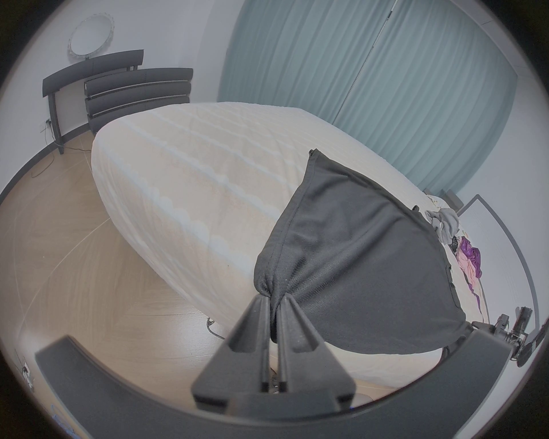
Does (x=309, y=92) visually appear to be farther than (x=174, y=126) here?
Yes

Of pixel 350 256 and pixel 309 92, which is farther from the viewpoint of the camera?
pixel 309 92

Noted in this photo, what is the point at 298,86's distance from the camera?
1.26m

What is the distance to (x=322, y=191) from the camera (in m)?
0.25

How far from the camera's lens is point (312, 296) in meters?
0.13

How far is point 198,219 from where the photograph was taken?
6.04 inches

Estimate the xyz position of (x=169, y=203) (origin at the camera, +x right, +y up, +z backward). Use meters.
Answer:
(-0.124, 0.019, -0.154)

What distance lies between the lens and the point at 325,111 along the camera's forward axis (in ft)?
4.29

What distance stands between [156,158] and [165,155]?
15 millimetres

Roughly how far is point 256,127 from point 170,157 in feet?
0.89

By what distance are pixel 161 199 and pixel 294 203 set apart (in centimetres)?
17.4

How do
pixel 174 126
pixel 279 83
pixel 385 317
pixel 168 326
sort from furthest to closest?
pixel 279 83, pixel 168 326, pixel 174 126, pixel 385 317

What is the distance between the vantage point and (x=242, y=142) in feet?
0.95

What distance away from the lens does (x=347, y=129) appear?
1.31 metres

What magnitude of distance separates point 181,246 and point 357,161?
0.65 m

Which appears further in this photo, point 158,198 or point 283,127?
point 283,127

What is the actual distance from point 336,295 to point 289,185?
0.18 m

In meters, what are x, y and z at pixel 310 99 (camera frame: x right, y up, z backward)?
(0.390, 1.293, -1.290)

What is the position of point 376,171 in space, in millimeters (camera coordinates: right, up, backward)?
(451, 213, -561)

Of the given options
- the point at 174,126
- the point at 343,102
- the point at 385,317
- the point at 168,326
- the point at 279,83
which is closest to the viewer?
the point at 385,317

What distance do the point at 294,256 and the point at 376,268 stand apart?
132 millimetres

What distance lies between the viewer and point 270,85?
1.37m

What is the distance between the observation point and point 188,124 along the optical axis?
27.6cm
